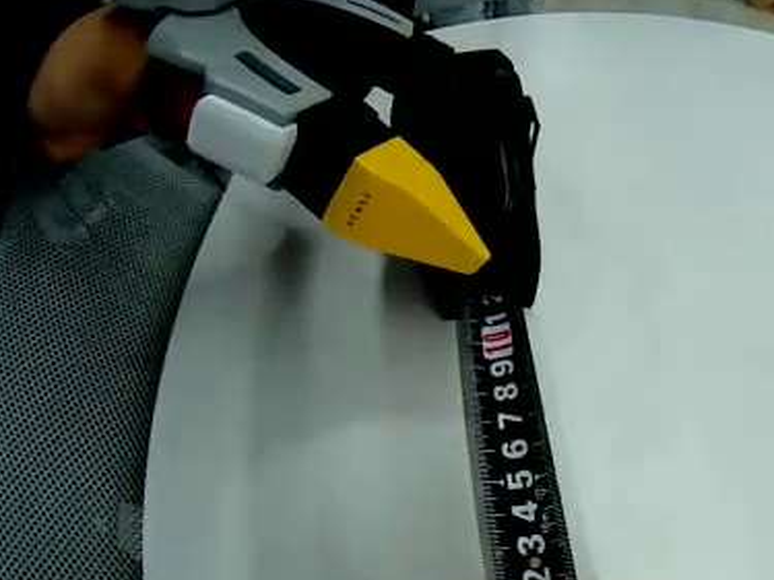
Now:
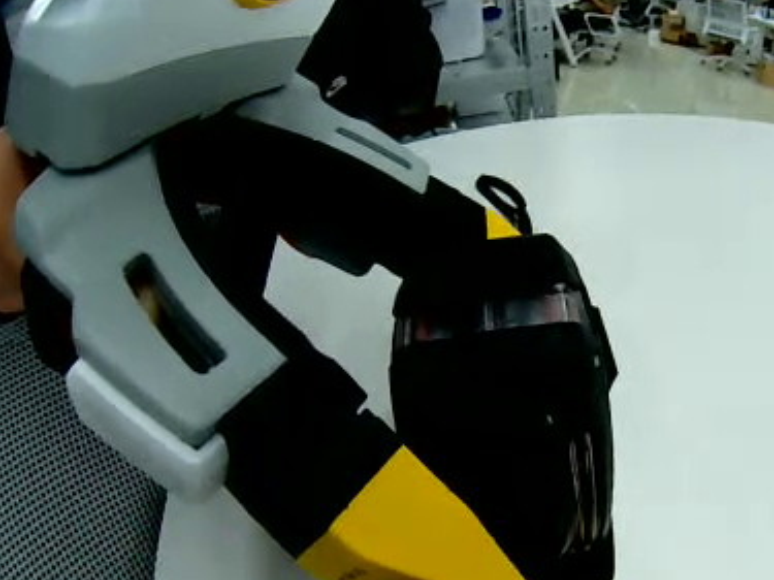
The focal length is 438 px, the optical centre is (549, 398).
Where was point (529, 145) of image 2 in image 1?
[495, 35]
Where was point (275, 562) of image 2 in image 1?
[272, 334]
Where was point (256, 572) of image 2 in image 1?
[255, 346]
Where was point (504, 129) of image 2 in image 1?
[474, 25]
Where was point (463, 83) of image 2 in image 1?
out of view
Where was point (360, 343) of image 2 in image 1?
hidden
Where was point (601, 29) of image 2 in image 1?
out of view
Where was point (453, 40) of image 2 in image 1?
out of view
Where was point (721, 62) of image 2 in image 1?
out of view
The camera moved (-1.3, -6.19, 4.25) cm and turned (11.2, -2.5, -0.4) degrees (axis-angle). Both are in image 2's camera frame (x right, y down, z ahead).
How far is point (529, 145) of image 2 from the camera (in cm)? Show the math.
Match in image 1: (495, 35)
Lens distortion: too large to triangulate
Estimated depth ≈ 34.2 cm
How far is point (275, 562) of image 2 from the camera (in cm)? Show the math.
Match in image 1: (272, 334)
Lens distortion: too large to triangulate
Estimated depth ≈ 14.3 cm
